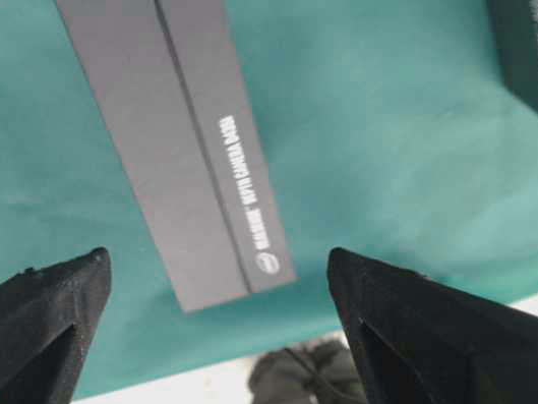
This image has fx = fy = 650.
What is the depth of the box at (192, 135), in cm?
23.1
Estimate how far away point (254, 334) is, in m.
0.377
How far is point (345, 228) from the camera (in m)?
0.366
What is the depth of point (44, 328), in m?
0.124
